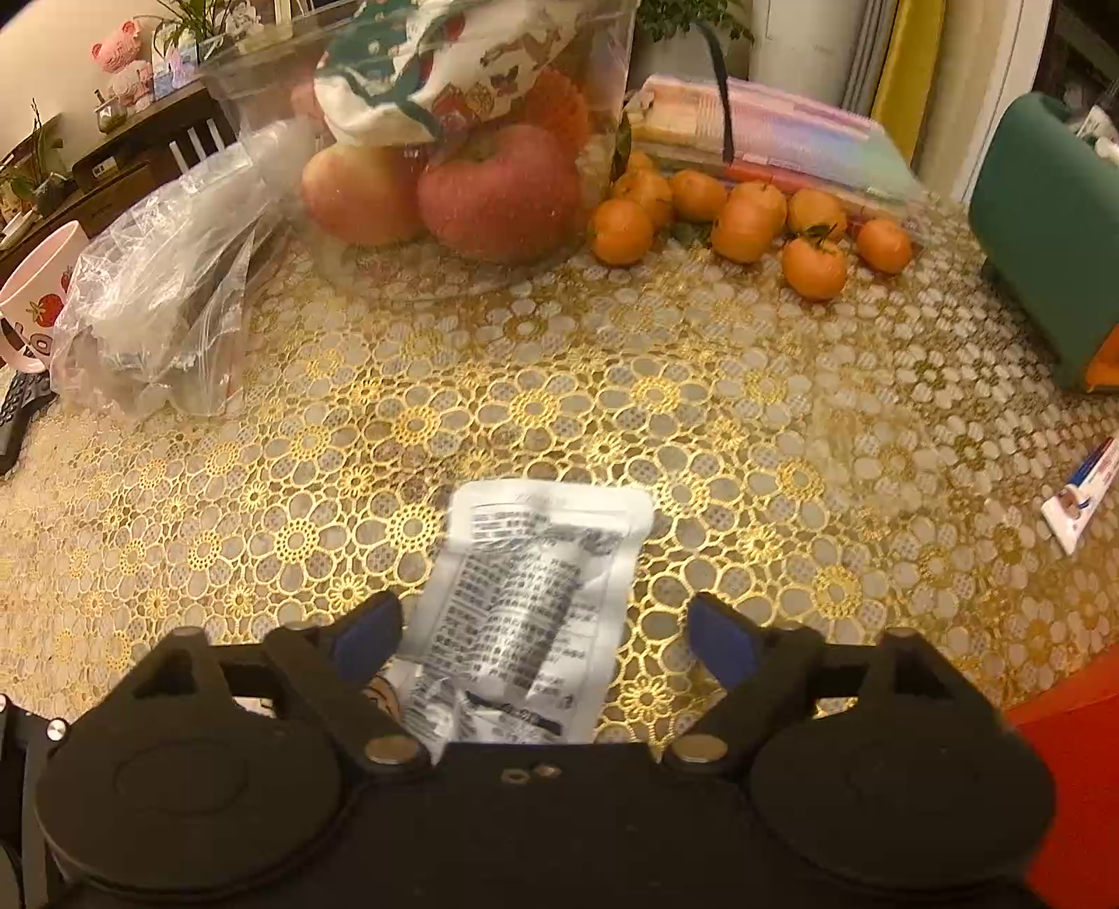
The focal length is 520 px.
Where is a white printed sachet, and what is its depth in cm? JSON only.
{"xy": [532, 602], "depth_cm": 15.3}
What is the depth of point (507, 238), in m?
0.228
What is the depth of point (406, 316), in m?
0.241
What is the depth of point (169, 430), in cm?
22.1
